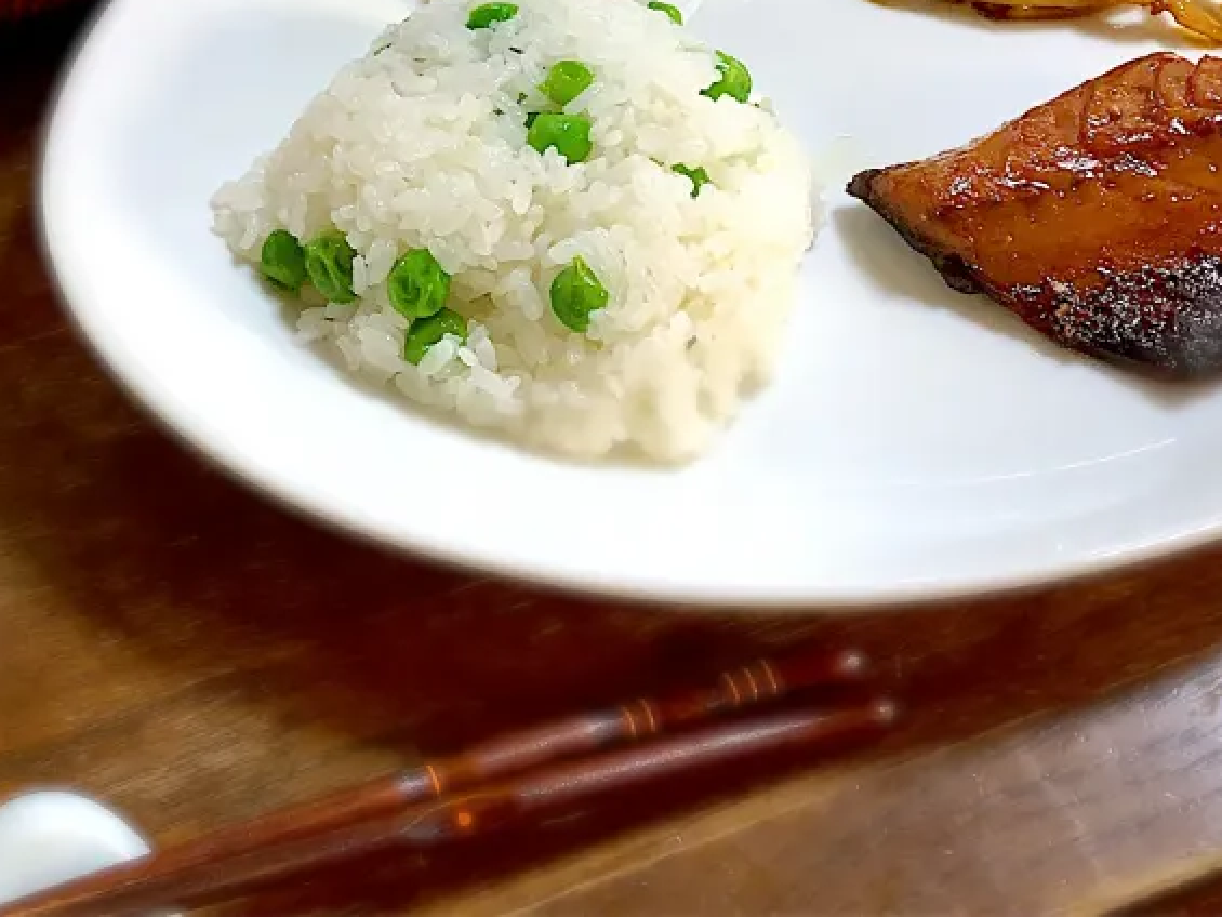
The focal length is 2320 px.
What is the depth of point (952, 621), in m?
0.361
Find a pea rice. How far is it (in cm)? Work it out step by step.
Location: (539, 219)
Endpoints: (258, 158), (794, 275)
Span in the image = √((794 − 258)² + (275 − 158)²) = 549 px
Physical span ≈ 9.4 cm
Depth = focal length × physical span / span in the image = 2320 × 9.4 / 549 = 39.7 cm
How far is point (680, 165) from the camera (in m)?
0.406
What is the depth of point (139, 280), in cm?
40.0
